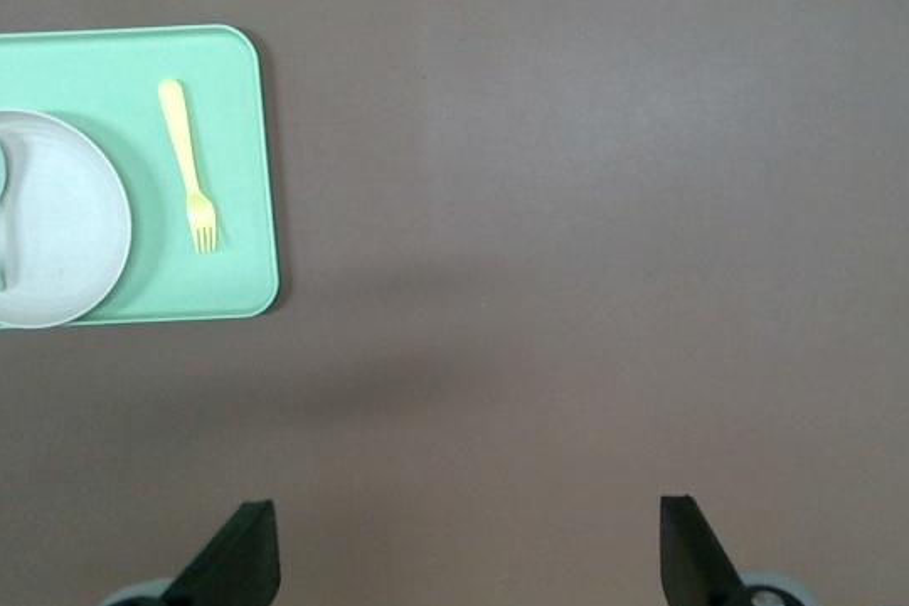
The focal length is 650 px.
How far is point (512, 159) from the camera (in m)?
0.598
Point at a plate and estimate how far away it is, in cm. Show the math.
Pixel: (54, 224)
Endpoints: (51, 116), (51, 325)
Apparent size = 325 - 116 = 209 px
True size ~ 19.3 cm
Depth = focal length * true size / apparent size = 650 * 19.3 / 209 = 60.0 cm
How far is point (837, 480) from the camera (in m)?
0.641
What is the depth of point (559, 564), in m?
0.654
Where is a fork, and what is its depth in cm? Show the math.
Pixel: (191, 165)
Endpoints: (170, 80), (210, 252)
Apparent size = sqrt((210 - 170)**2 + (252 - 80)**2) = 177 px
True size ~ 15.9 cm
Depth = focal length * true size / apparent size = 650 * 15.9 / 177 = 58.4 cm
